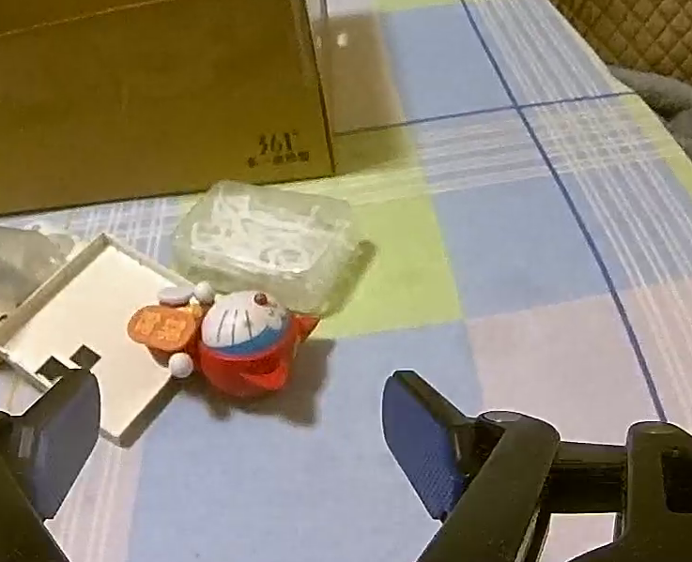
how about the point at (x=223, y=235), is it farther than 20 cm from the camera yes
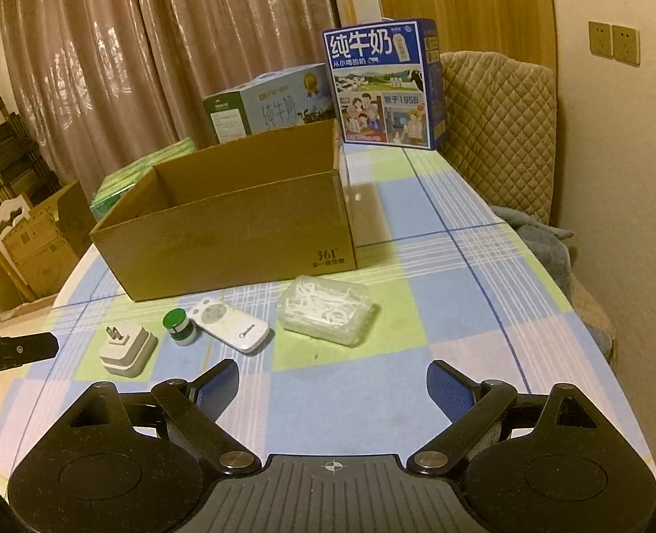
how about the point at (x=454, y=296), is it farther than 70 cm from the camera no
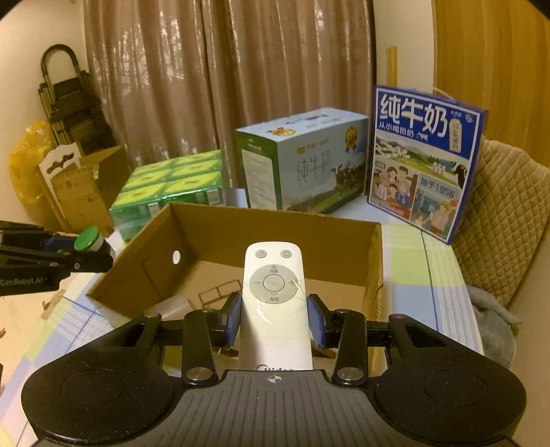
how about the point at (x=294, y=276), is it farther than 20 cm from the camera no
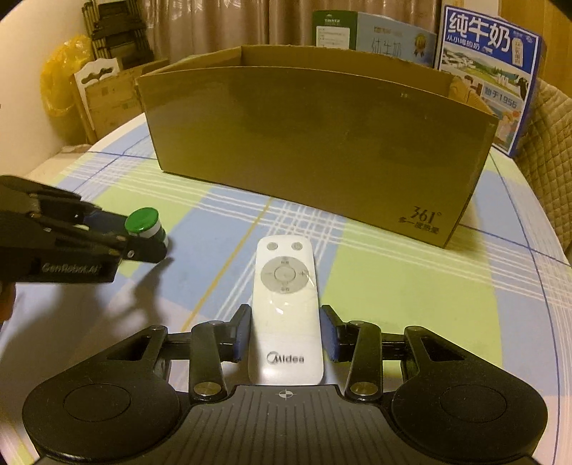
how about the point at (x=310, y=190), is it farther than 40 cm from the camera no
